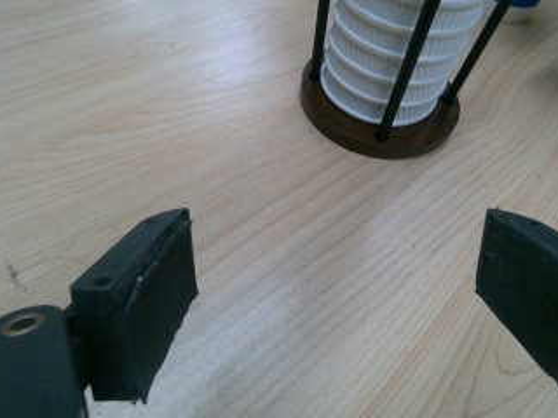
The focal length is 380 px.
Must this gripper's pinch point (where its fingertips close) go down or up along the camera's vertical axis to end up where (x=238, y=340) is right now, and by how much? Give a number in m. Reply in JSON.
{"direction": "down", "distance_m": 0.049}

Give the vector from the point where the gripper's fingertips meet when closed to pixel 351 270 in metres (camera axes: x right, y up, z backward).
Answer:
(0.021, -0.023, -0.073)

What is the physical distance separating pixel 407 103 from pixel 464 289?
0.107m

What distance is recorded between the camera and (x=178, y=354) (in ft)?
0.523

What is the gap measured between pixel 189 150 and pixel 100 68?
9.5 cm

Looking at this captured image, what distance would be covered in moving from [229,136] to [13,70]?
147 mm

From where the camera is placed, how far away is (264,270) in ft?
0.600

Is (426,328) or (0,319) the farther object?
(426,328)

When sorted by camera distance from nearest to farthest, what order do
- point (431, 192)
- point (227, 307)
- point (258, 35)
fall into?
point (227, 307)
point (431, 192)
point (258, 35)

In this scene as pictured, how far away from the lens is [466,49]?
12.04 inches

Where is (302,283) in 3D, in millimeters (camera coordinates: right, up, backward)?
(11, -35, -181)

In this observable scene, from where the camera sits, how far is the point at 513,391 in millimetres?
159

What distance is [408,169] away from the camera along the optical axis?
0.226 metres

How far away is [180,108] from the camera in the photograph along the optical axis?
0.785 feet

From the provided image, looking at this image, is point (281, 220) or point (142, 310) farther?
point (281, 220)

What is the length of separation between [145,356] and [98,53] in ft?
0.830

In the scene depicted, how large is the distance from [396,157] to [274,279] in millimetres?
110

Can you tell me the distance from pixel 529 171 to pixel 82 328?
10.24 inches

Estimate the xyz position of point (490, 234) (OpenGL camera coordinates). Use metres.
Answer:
(0.053, -0.006, -0.092)

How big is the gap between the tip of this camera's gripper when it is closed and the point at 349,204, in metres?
0.099

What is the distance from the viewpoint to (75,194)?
0.653 feet

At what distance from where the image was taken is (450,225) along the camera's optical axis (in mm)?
205

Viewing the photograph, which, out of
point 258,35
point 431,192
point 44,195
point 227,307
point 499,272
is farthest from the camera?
point 258,35

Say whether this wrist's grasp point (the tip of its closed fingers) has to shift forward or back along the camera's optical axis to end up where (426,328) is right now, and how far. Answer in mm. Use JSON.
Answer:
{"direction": "forward", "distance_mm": 59}

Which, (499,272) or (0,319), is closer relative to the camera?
(0,319)

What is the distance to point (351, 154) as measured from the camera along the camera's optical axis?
0.230 metres

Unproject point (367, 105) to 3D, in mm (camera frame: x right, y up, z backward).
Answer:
(52, 61, -221)
